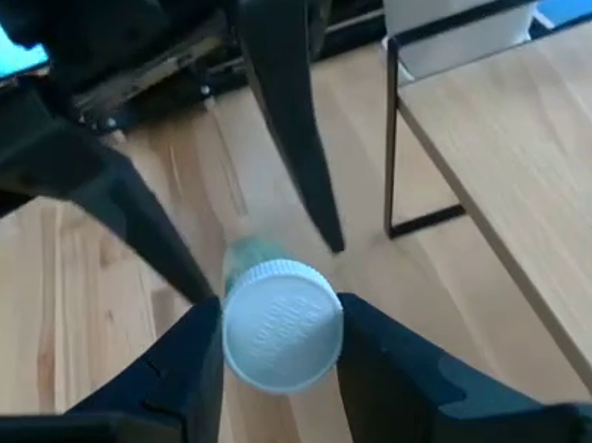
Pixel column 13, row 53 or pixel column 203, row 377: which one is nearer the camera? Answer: pixel column 203, row 377
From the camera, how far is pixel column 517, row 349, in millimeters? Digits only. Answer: 335
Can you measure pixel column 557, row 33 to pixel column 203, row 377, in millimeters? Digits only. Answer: 301
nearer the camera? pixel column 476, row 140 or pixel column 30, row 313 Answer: pixel column 476, row 140
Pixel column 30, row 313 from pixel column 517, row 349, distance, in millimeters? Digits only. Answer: 386
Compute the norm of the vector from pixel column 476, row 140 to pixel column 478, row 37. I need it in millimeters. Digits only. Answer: 202
